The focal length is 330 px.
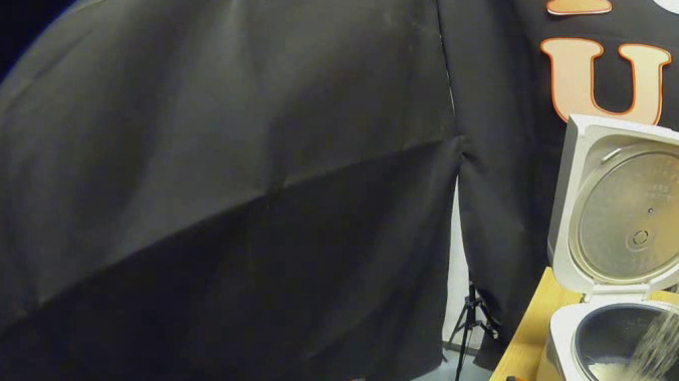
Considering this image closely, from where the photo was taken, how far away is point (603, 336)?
264 millimetres

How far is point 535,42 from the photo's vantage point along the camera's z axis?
28.09 inches

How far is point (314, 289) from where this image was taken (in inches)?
23.31

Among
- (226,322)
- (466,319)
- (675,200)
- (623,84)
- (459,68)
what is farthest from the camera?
(466,319)

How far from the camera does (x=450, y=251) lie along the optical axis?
1.049m

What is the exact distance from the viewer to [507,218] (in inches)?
35.37

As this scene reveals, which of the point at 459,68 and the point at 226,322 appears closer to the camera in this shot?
the point at 226,322

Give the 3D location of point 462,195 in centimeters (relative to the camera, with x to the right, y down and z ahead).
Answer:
(38.5, 0.8, 96.6)

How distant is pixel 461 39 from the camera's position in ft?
2.782

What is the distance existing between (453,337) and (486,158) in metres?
0.861

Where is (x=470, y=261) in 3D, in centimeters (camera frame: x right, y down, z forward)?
(44.3, 26.8, 99.7)

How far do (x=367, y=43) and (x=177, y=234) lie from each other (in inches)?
20.59

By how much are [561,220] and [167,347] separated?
21.99 inches

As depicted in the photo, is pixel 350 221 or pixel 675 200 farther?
pixel 350 221

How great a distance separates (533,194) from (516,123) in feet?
0.819

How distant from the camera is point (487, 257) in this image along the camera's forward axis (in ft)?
3.152

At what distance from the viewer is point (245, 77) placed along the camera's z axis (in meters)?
0.437

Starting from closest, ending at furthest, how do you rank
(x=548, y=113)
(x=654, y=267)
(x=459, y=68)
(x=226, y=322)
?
(x=654, y=267) < (x=226, y=322) < (x=548, y=113) < (x=459, y=68)

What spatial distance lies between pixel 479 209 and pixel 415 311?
0.443 metres

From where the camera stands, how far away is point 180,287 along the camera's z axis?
39.7 cm

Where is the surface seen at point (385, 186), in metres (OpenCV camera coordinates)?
(0.102, -0.009, 0.722)

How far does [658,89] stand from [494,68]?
1.544ft

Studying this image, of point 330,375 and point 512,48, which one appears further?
point 512,48
